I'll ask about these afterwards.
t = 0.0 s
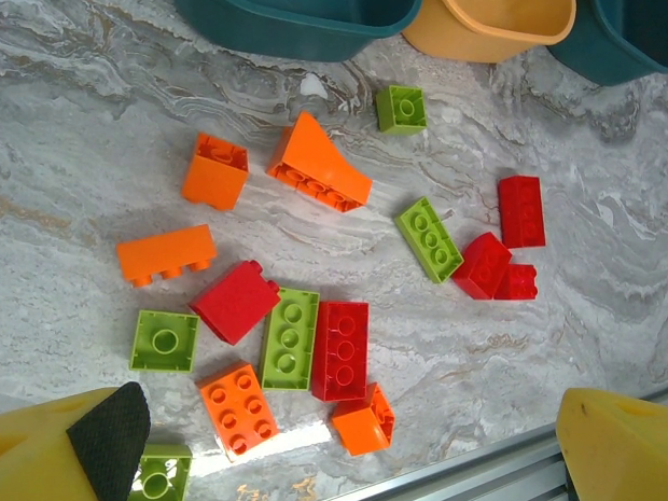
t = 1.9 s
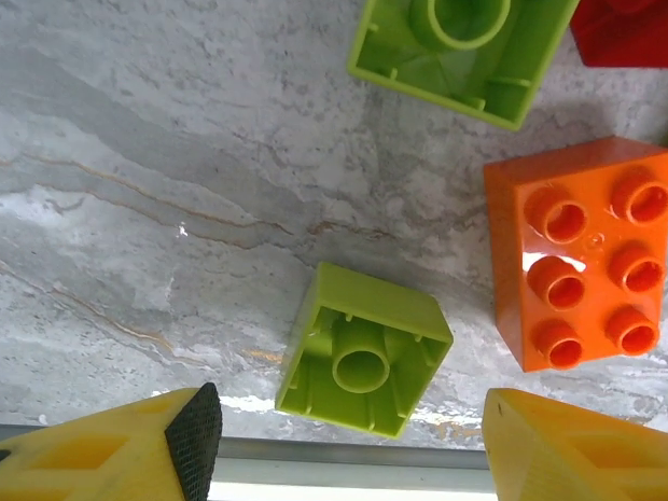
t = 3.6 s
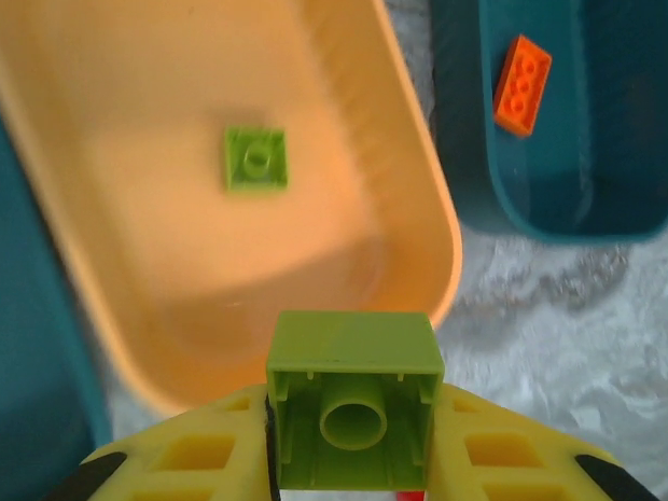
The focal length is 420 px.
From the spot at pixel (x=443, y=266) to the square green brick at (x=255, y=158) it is 11 cm.
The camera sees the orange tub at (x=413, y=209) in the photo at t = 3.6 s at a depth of 23 cm.
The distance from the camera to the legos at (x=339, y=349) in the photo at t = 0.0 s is 28 cm.
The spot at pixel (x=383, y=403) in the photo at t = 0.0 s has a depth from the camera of 30 cm.
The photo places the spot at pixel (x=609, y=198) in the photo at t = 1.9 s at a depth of 8 cm.
